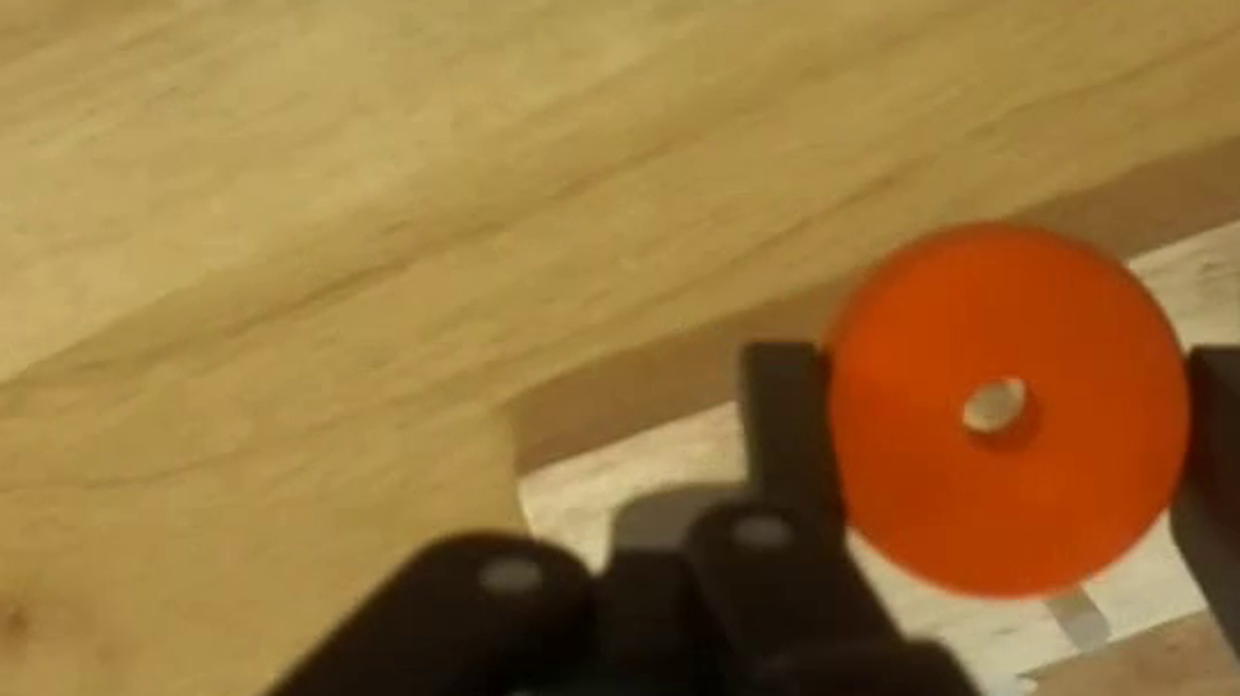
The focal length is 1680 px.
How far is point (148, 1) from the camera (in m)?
0.230
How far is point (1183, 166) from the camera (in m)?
0.243
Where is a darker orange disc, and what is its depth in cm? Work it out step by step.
Pixel: (1000, 499)
Endpoints: (1009, 226), (1009, 596)
Size in pixels = 596 - 226 = 370 px
Physical size ≈ 3.7 cm
Distance = focal length × physical size / size in pixels = 1680 × 3.7 / 370 = 16.8 cm
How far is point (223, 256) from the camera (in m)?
0.237
